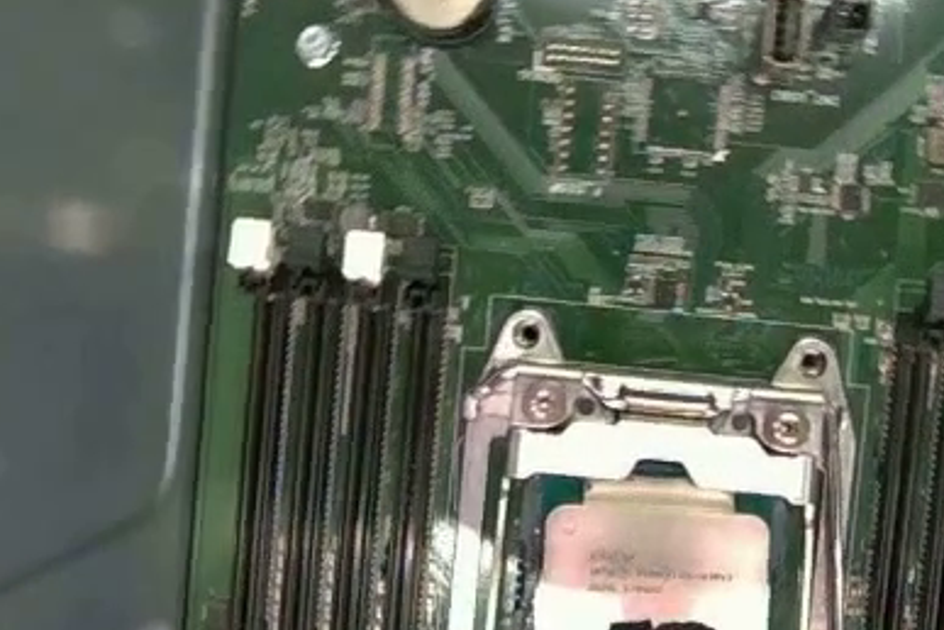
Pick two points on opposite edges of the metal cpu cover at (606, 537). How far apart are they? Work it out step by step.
Physical span ≈ 7.4 cm
Edges: (459, 526), (839, 555)
Span in the image = sqrt((839 - 459)^2 + (555 - 526)^2) = 381 px
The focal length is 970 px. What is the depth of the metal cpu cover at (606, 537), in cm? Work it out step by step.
Distance from the camera = focal length * physical span / span in the image = 970 * 7.4 / 381 = 18.8 cm
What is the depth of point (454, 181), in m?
0.189
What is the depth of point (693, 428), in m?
0.184
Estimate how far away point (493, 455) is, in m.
0.188
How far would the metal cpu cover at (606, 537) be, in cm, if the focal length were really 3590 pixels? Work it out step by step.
Distance from the camera = focal length * physical span / span in the image = 3590 * 7.4 / 381 = 69.7 cm
